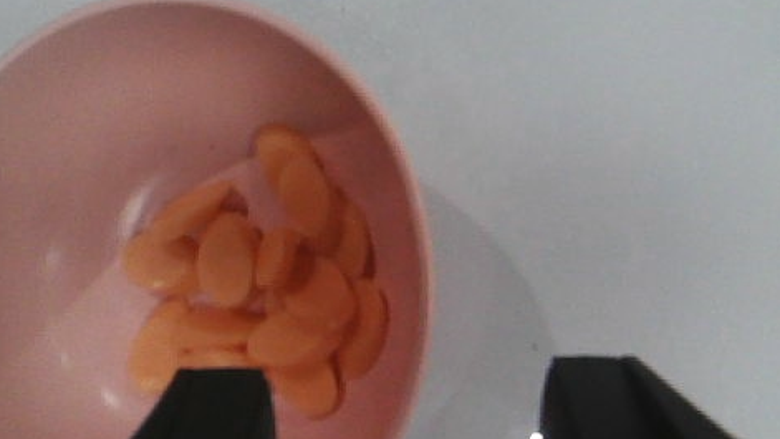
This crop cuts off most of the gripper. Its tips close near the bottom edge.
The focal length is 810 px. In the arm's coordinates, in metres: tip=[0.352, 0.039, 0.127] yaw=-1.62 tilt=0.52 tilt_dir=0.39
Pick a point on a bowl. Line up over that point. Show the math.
Bowl: at (10, 322)
Going straight down, the gripper lands at: (504, 358)
Offset right in the picture ~ -0.132 m
Offset up in the picture ~ 0.014 m
Picture right, in the arm's axes = (cos(yaw), sin(yaw)) = (cos(-1.62), sin(-1.62)) = (-0.049, -0.999)
Picture up, in the arm's axes = (-sin(yaw), cos(yaw)) = (0.999, -0.049)
Move = offset right * picture right + offset up * picture up = -0.132 * (-0.049, -0.999) + 0.014 * (0.999, -0.049) = (0.020, 0.131) m
New position = tip + move = (0.352, 0.039) + (0.020, 0.131) = (0.372, 0.170) m
Length of the move = sqrt(0.020**2 + 0.131**2) = 0.133 m
Lined up to begin with (within 0.02 m)? 0.133 >= 0.02, so no
